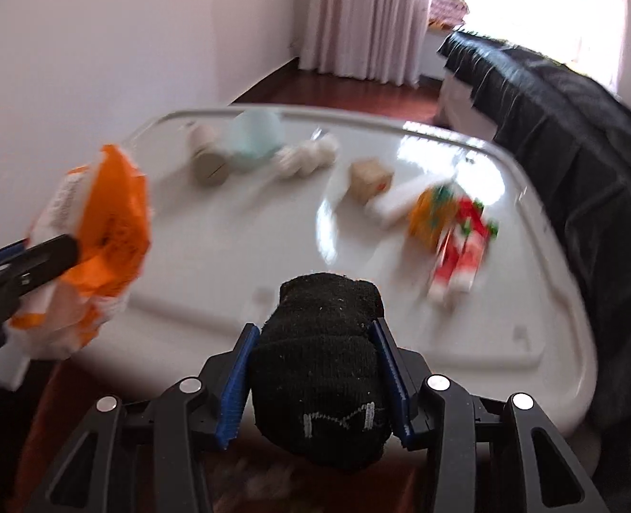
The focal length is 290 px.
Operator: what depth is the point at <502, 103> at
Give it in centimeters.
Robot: 50.6 cm
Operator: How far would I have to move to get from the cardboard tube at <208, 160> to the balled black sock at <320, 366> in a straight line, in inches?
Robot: 10.9 in
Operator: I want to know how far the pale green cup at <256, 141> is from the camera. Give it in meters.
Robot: 0.333 m
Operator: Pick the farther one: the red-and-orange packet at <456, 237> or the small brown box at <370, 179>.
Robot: the small brown box
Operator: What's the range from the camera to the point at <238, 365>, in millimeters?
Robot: 87 mm
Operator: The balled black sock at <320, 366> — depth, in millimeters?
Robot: 84 mm
